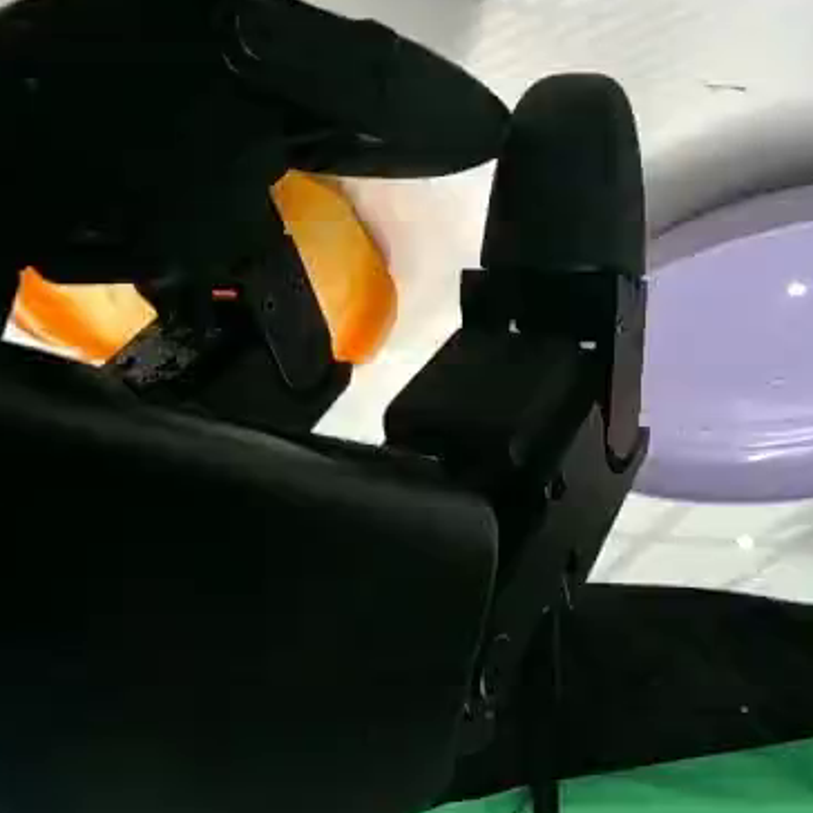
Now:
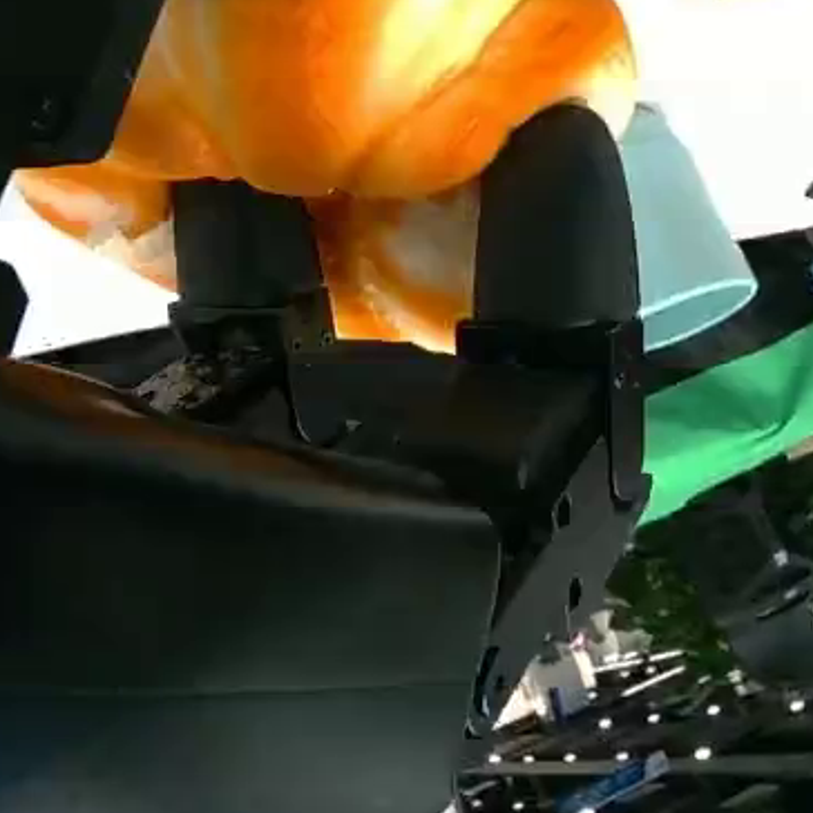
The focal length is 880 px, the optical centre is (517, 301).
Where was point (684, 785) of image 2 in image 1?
out of view
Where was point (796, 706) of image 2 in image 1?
out of view
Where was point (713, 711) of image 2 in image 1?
out of view
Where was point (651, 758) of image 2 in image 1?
out of view
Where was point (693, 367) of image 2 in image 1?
out of view
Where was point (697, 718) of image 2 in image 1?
out of view
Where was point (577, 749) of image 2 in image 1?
out of view
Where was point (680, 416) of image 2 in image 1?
out of view
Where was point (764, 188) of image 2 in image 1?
out of view
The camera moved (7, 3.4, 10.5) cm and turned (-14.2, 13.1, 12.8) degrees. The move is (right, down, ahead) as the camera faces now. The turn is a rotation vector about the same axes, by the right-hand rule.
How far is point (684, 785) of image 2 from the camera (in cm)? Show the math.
In image 1: out of view, so can't triangulate
Estimated depth ~ 415.1 cm
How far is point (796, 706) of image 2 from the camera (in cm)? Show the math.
In image 1: out of view, so can't triangulate
Estimated depth ~ 417.0 cm
